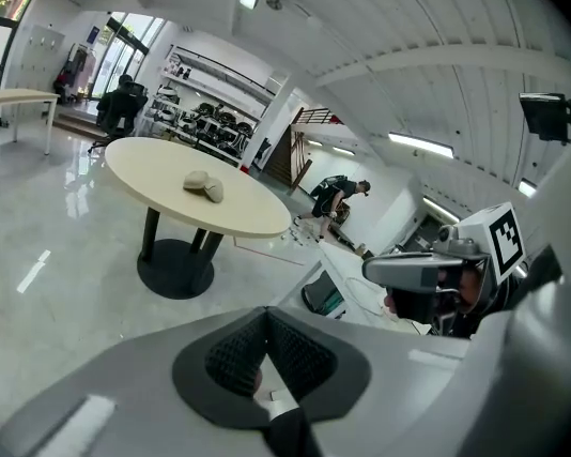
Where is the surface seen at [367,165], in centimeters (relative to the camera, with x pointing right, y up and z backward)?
(276.6, 209.3, -498.7)

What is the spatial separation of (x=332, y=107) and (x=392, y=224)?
370.5 cm

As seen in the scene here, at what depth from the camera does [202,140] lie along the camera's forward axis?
238.6cm

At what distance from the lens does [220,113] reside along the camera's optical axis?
2.253 m

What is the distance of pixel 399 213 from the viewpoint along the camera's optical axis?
4451mm

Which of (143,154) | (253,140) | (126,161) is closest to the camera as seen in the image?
(126,161)

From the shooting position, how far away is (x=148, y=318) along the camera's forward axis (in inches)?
24.70

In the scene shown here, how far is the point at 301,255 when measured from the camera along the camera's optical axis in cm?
243.4

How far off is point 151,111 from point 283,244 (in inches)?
125.89

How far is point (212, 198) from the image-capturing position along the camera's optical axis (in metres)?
0.495

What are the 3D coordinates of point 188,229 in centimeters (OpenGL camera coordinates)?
(-93.7, -1.0, -139.5)

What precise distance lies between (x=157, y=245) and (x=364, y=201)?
5.271m

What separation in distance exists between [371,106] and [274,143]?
129.04 inches

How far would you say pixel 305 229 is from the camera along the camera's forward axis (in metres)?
3.676

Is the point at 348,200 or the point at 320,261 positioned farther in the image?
the point at 348,200

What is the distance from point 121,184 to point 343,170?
6280mm

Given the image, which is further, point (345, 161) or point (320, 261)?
point (345, 161)

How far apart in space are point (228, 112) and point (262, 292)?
9.304 feet

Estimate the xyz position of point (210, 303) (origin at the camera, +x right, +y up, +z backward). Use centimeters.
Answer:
(-50.4, -51.5, -96.1)

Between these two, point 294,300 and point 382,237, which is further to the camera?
point 382,237

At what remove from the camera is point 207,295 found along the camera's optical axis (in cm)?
99.3

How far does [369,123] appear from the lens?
10.814 feet

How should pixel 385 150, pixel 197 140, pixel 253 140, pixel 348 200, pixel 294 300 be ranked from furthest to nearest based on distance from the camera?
pixel 348 200 → pixel 385 150 → pixel 253 140 → pixel 197 140 → pixel 294 300
